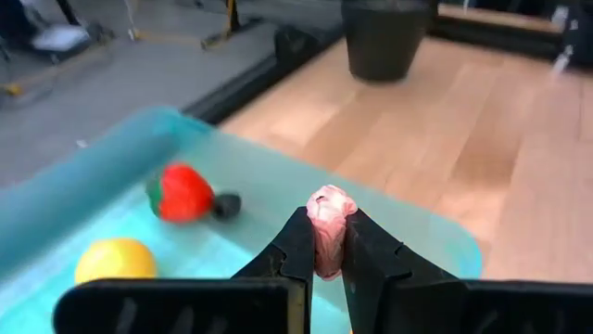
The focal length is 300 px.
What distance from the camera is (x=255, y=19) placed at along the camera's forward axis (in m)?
3.121

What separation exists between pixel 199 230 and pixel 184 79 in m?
2.279

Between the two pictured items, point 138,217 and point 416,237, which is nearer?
point 416,237

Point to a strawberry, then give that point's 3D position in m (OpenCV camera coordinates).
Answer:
[182,193], at (-0.086, 0.017, 0.221)

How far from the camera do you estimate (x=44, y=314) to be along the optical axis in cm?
19.1

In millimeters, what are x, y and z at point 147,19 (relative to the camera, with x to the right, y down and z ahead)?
(-1655, -1640, 3248)

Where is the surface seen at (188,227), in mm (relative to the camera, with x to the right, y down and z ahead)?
(-89, 46, 241)

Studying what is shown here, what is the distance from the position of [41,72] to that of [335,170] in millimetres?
3099

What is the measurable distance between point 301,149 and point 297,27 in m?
0.265

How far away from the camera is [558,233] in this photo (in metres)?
0.232

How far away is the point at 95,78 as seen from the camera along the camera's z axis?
2.315m

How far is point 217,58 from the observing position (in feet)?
8.144

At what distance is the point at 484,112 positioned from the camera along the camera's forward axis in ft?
1.146

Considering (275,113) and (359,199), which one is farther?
(275,113)

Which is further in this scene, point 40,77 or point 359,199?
point 40,77

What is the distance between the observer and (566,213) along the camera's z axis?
0.244m

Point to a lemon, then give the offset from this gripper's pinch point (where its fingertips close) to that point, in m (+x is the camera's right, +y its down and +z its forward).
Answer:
(117,260), offset (-0.118, 0.034, 0.066)

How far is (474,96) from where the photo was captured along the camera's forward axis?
37.4 centimetres

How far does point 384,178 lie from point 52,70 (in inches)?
122.47
